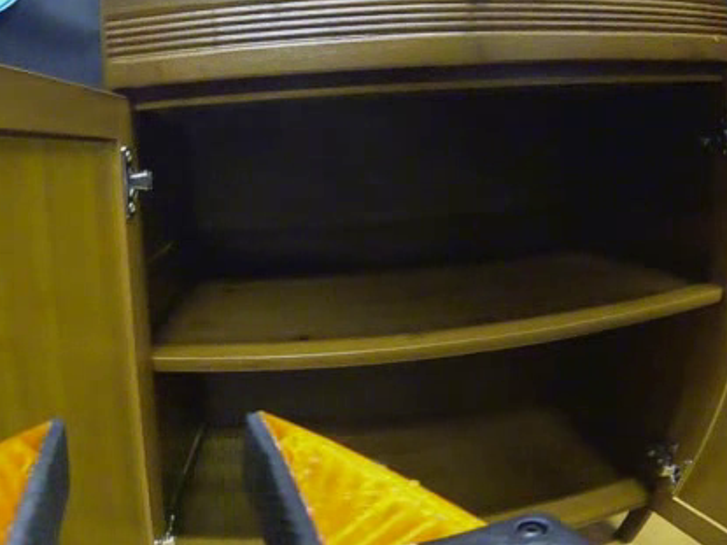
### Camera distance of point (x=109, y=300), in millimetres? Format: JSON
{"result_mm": 312}

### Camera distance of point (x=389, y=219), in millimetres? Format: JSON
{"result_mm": 716}

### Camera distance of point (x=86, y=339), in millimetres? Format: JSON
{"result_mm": 281}

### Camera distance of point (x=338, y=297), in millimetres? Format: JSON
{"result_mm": 555}

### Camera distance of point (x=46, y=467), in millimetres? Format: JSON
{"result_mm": 105}

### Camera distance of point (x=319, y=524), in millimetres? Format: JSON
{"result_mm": 98}

